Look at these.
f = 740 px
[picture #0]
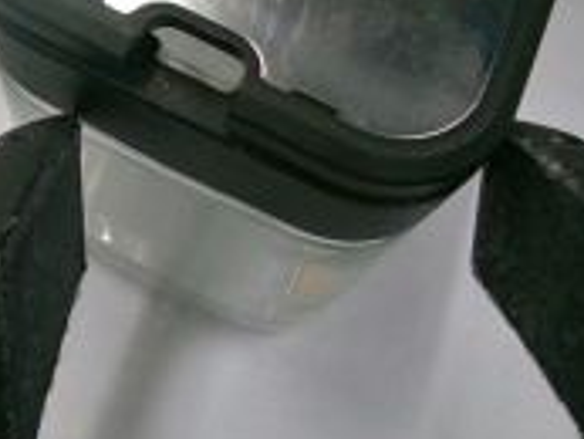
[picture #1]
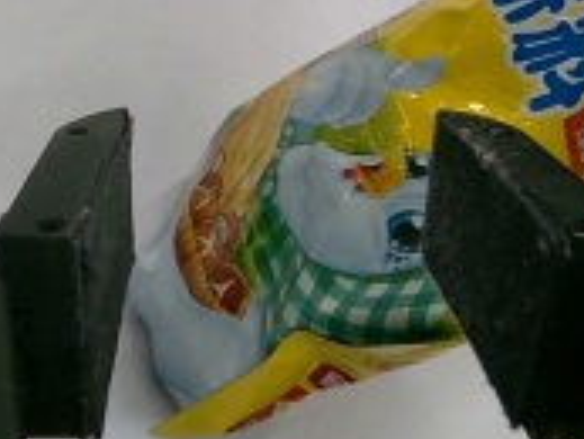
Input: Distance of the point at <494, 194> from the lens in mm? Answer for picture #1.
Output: That's 89 mm.
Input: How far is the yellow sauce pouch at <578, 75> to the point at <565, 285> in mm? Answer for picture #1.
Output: roughly 84 mm
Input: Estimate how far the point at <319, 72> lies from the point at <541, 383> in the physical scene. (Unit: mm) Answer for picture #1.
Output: It comes to 115 mm.
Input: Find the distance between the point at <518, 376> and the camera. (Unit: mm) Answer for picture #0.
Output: Looks like 174 mm.
